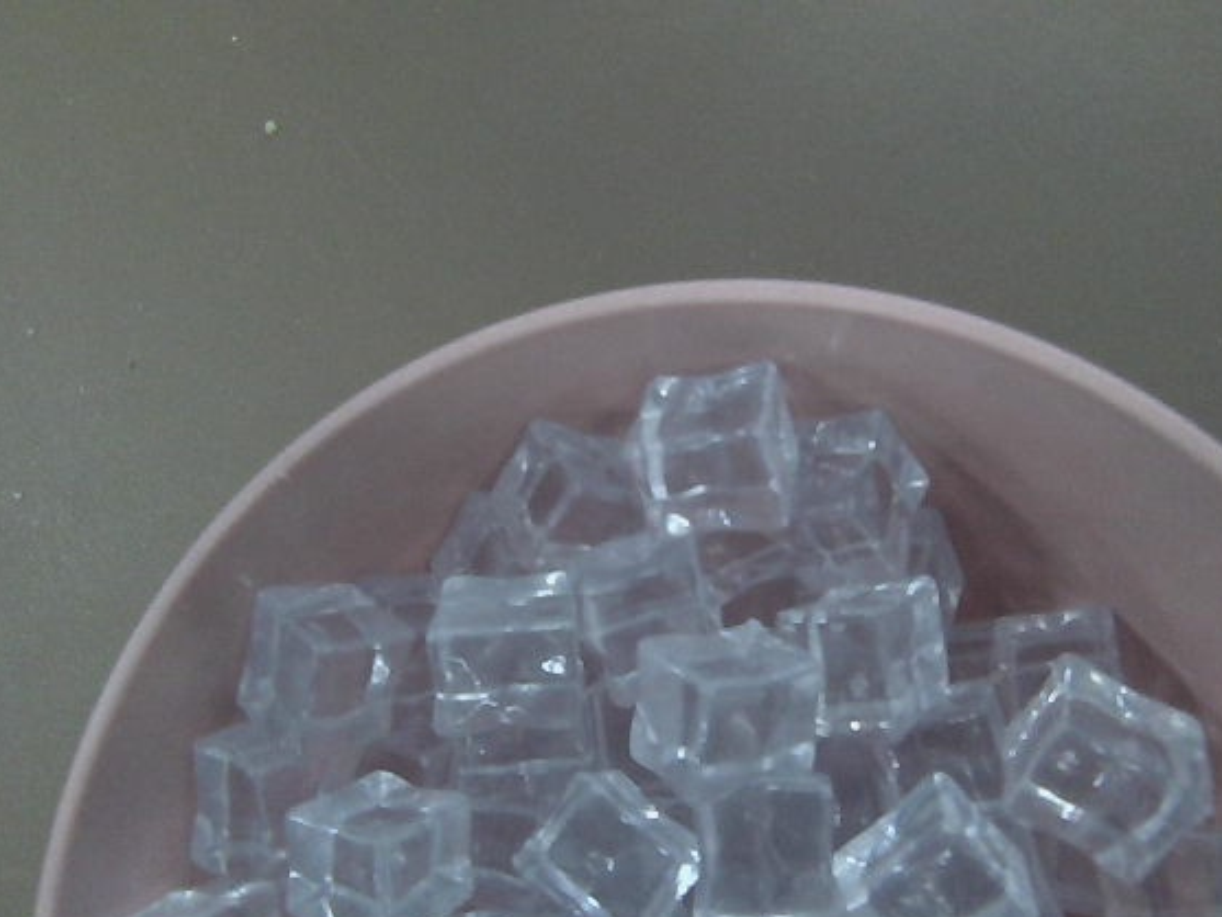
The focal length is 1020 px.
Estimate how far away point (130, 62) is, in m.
0.30
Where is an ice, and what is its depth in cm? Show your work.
Location: (1104, 762)
Edges: (1068, 841), (1150, 701)
Size in pixels = √((1150 − 1068)² + (841 − 701)²) = 162 px
Physical size ≈ 2.5 cm
Depth = focal length × physical size / size in pixels = 1020 × 2.5 / 162 = 15.7 cm
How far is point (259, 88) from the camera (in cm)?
29.4
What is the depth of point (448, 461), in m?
0.17
